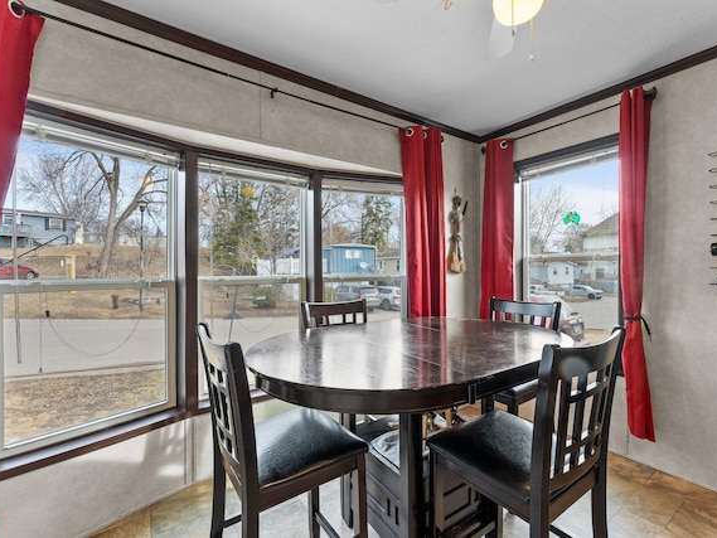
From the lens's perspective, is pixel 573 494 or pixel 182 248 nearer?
pixel 573 494

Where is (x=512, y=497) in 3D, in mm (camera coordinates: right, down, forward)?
(492, 728, 1125)

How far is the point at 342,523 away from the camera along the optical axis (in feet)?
6.00

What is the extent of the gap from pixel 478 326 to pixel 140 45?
7.65 ft

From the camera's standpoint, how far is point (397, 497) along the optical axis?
1482 mm

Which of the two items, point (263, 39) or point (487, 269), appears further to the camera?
point (487, 269)

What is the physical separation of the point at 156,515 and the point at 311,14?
270 centimetres

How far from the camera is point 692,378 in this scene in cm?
210

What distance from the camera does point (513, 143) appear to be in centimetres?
312

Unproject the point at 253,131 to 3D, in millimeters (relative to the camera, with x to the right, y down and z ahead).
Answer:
(-637, -842, 2217)

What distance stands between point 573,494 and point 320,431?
36.5 inches

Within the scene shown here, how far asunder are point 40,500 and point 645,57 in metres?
3.99

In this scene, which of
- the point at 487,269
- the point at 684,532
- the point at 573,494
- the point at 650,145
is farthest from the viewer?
the point at 487,269

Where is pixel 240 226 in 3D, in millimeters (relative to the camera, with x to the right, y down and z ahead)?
(-811, -295, 2495)

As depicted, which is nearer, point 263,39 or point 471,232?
point 263,39

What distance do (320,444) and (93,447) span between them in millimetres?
1278

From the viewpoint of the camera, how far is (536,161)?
299cm

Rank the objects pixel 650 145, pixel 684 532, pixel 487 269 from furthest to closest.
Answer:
1. pixel 487 269
2. pixel 650 145
3. pixel 684 532

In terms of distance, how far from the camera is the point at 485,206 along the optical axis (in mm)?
3205

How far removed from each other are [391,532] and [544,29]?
260cm

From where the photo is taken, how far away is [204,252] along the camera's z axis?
233 centimetres

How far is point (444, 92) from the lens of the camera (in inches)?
102

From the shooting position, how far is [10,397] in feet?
5.60
